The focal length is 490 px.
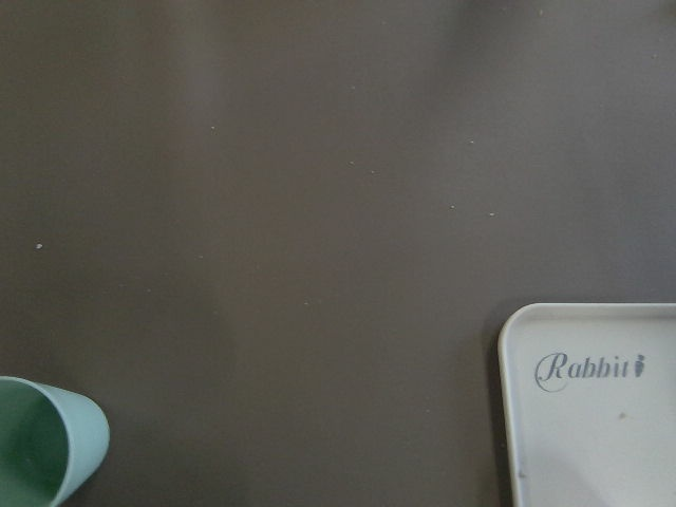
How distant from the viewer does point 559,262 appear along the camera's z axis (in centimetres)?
37.9

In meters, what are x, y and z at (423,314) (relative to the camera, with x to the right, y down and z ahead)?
(0.062, 0.042, 0.359)

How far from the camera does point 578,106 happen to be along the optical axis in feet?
1.363

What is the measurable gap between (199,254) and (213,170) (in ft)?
0.213

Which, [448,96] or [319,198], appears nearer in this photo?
[319,198]

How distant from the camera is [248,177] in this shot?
14.54 inches

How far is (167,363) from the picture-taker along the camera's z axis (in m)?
0.332

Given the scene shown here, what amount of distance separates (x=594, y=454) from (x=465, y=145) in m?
0.247

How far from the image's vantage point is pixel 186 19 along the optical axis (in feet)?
1.300

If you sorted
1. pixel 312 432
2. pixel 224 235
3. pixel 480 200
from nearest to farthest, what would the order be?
pixel 312 432
pixel 224 235
pixel 480 200

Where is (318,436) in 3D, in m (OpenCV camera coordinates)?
(-0.013, 0.122, 0.331)

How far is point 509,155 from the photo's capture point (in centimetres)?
39.7

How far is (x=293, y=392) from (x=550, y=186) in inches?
10.13

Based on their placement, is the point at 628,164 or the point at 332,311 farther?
the point at 628,164

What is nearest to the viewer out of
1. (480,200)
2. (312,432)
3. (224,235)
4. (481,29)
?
(312,432)

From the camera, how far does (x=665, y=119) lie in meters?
0.421

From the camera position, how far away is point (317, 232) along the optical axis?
365 millimetres

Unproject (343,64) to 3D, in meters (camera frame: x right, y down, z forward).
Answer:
(0.004, -0.156, 0.401)

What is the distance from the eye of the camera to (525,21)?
43.0cm

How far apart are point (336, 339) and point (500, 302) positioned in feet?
0.413

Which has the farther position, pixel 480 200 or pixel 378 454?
pixel 480 200

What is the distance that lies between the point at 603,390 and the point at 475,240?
14.2cm

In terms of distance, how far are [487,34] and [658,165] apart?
0.181 meters
